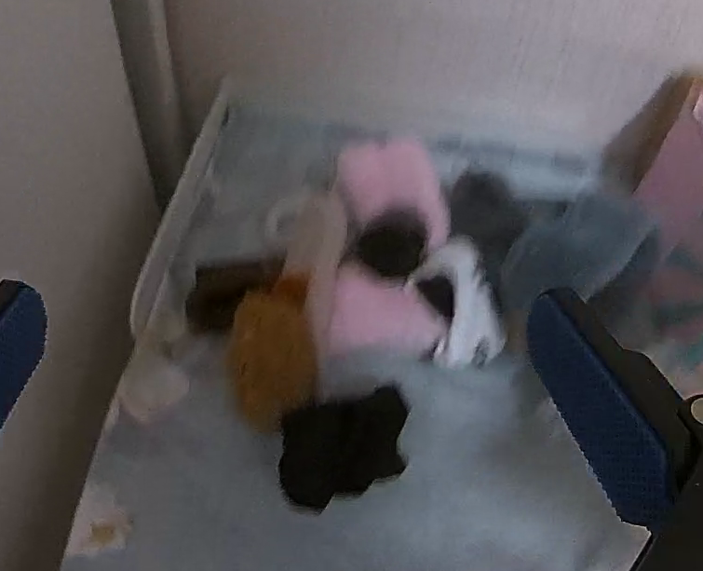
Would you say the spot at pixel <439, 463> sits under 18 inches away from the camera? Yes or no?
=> Yes.
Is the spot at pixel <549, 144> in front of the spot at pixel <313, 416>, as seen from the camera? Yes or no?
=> No.
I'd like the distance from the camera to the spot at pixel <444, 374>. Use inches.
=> 12.8
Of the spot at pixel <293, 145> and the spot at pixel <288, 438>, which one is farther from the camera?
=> spot at pixel <293, 145>
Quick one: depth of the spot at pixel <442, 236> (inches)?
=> 13.0
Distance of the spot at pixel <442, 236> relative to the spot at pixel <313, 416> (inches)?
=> 5.0
